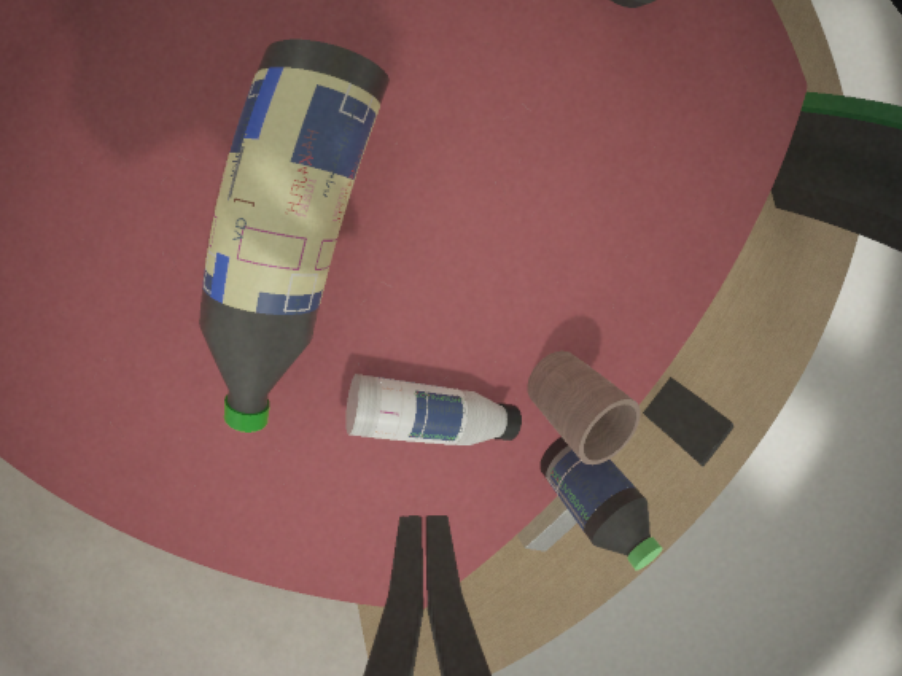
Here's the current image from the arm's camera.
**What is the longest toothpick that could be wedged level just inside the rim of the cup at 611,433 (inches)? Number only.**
2.0

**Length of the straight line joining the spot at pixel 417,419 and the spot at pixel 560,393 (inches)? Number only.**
4.3

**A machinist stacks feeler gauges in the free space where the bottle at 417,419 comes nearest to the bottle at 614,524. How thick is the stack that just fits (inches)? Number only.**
3.3

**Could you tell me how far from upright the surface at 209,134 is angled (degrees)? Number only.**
90

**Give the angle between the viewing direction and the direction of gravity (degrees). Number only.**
30

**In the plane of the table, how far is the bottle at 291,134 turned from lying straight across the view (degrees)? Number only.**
69

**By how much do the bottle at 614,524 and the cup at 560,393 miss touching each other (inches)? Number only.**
1.8

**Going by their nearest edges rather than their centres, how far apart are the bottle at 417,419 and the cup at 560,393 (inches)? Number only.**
0.8

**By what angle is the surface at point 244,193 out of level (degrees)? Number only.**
26

